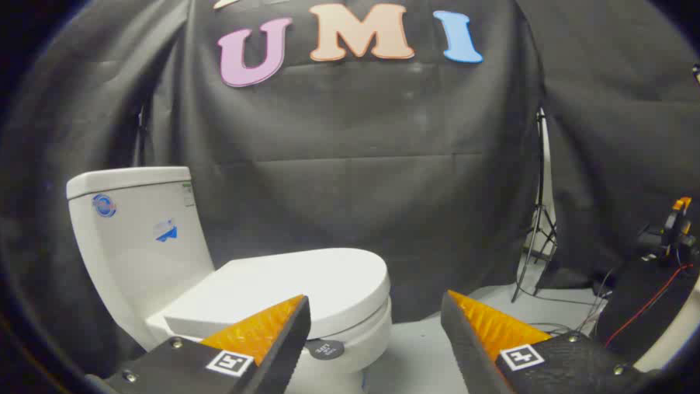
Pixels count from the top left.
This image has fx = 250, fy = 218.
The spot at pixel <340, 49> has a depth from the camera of 76.1 centimetres.
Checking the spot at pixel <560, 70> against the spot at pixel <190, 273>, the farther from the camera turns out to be the spot at pixel <560, 70>.
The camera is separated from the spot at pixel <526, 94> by 75.2 centimetres.
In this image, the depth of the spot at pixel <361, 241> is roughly 83.5 centimetres.
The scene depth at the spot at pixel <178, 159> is 81.5 centimetres.
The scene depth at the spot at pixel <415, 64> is 77.2 centimetres.
